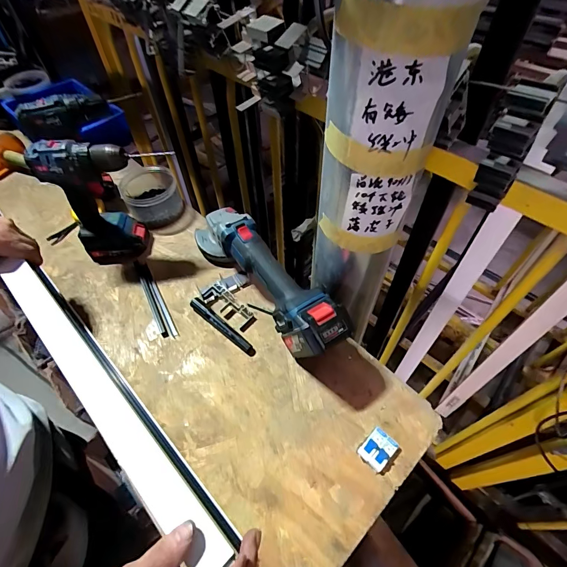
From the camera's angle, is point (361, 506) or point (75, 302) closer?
point (361, 506)

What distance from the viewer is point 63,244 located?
728 millimetres

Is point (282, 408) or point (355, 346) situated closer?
point (282, 408)

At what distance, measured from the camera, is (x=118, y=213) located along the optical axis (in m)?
0.70

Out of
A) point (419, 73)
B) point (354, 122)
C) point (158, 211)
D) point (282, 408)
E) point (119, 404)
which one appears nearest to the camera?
point (419, 73)

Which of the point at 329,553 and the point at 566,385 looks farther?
the point at 566,385

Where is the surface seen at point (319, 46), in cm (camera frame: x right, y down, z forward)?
(5.3, -34.4, 49.9)

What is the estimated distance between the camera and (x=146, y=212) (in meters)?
0.73

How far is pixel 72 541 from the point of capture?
43.7cm

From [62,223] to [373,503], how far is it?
81.7 cm

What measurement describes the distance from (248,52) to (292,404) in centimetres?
60.2

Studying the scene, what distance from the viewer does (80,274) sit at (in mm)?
671

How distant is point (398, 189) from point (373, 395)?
308mm

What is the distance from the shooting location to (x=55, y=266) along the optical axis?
70.1 cm

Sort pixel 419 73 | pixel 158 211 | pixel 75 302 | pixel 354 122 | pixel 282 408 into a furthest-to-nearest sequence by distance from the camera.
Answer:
pixel 158 211 > pixel 75 302 > pixel 282 408 > pixel 354 122 > pixel 419 73

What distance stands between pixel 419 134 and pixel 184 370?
46.1 cm

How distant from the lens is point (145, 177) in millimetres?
796

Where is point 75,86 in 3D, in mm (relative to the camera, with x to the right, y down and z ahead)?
(-630, -597, 1037)

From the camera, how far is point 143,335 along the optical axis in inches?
23.29

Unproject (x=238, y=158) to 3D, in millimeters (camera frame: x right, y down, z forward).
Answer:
(-124, -344, 944)

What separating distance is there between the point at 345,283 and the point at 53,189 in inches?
29.76

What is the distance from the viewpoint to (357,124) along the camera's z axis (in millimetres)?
313

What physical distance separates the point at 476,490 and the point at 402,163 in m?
1.16
